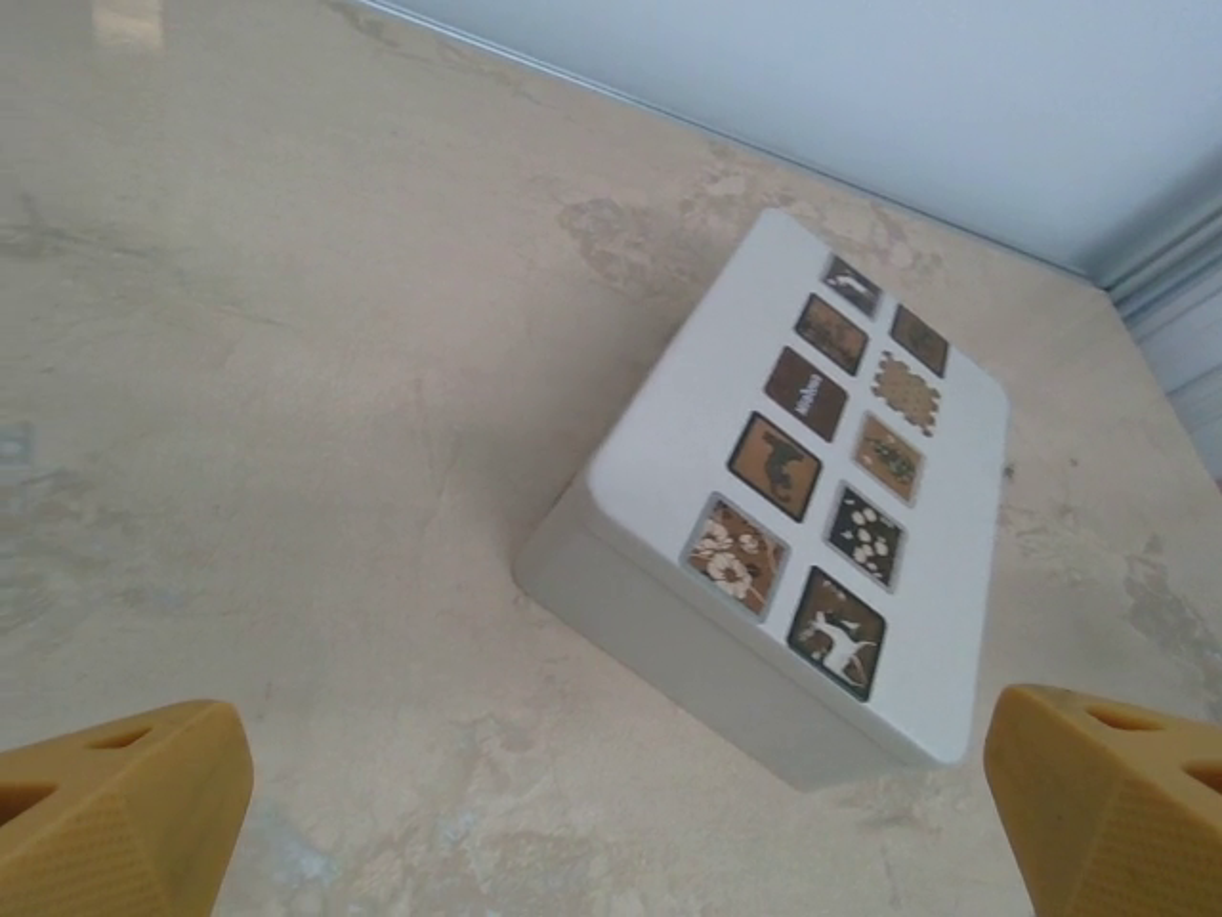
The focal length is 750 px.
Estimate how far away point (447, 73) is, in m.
0.48
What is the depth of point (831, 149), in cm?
71.1
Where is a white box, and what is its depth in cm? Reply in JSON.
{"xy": [854, 696], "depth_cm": 26.6}
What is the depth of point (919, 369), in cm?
39.2
